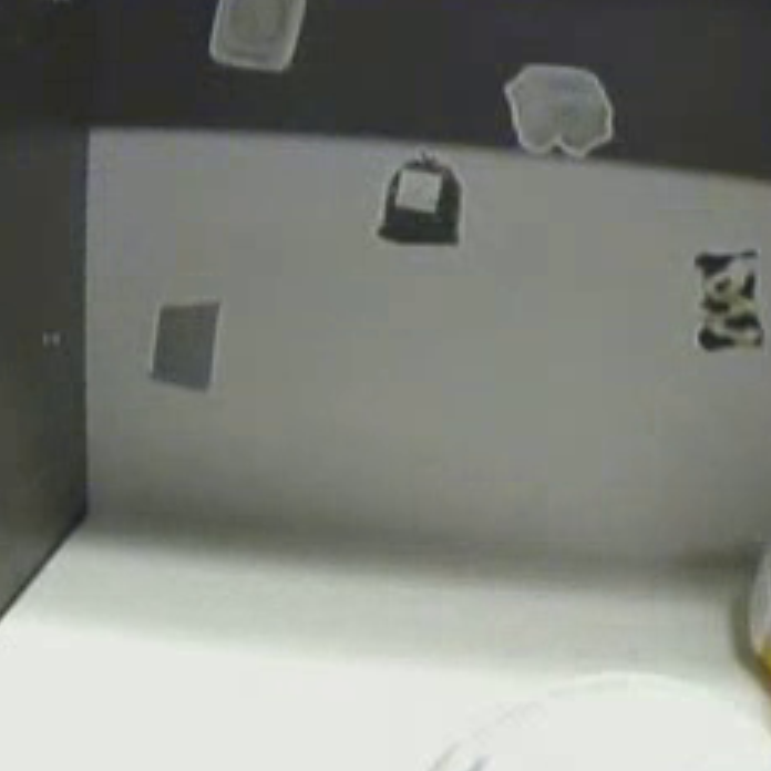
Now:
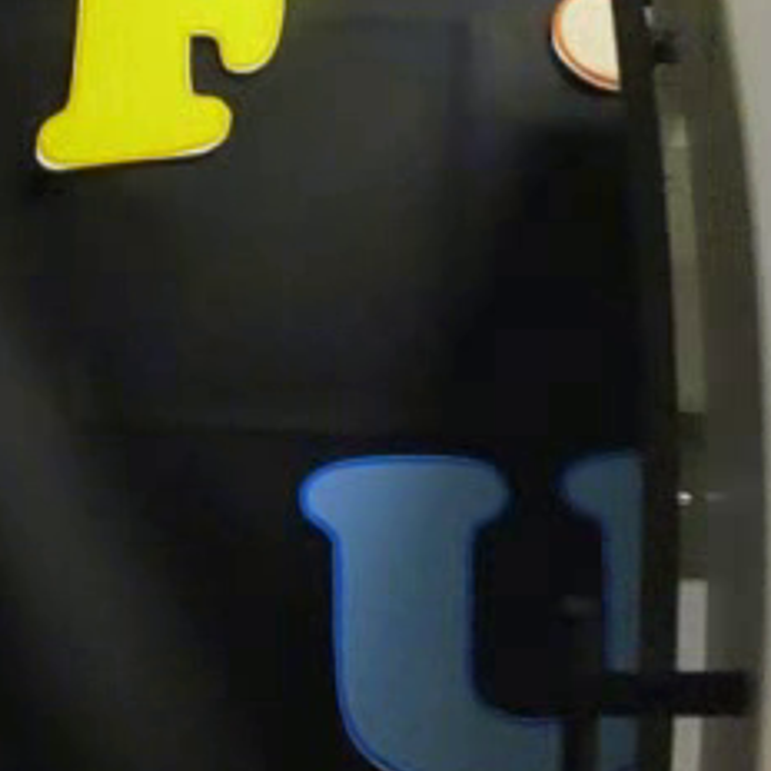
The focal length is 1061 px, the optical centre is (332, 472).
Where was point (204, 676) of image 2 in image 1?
out of view
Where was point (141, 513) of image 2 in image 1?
out of view
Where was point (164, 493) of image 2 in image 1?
out of view
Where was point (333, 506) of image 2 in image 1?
out of view
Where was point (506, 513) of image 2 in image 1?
out of view
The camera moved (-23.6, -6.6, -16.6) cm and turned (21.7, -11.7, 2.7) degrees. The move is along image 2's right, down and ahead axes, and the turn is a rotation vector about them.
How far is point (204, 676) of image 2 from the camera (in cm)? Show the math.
Same point in image 1: out of view, so can't triangulate
Estimated depth ≈ 84.4 cm
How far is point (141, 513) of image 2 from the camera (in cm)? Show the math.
Same point in image 1: out of view, so can't triangulate
Estimated depth ≈ 85.8 cm
